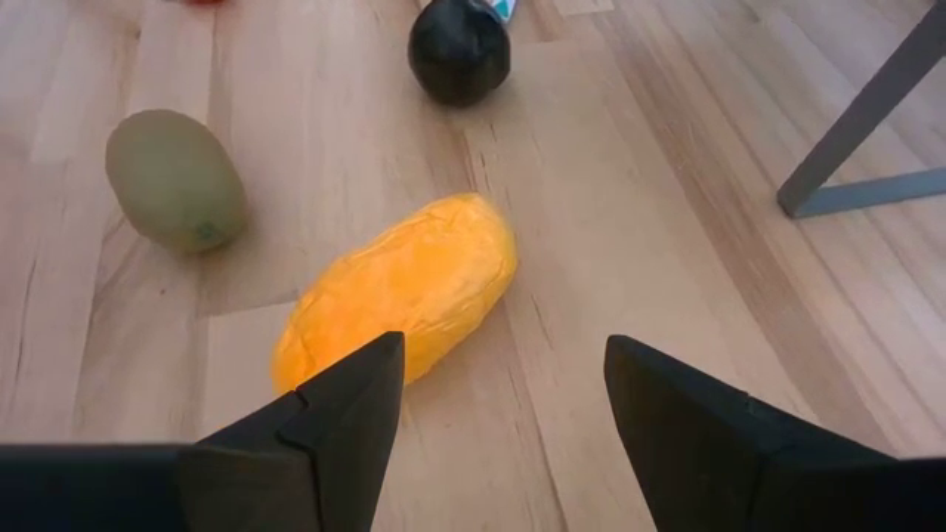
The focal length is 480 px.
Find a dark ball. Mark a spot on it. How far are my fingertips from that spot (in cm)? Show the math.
Where the fingertips would meet: at (516, 350), depth ≈ 10.9 cm
Dark ball: at (458, 46), depth ≈ 24.8 cm
Forward = object depth − fingertip depth = 24.8 − 10.9 = 13.9 cm
Right of the fingertips ≈ -1.6 cm
Down from the fingertips ≈ -13.4 cm
Total distance = √(forward² + right² + down²) = √(13.9² + (-1.6)² + (-13.4)²) = 19.4 cm
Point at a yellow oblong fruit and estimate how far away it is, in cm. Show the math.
Pixel: (419, 285)
Opposite edges: (273, 381), (513, 237)
Apparent size = √((513 − 273)² + (381 − 237)²) = 280 px
Physical size ≈ 10.5 cm
Distance from the camera = focal length × physical size / apparent size = 480 × 10.5 / 280 = 18.0 cm
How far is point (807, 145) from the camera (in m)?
0.27
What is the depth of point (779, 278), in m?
0.23
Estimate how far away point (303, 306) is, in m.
0.17
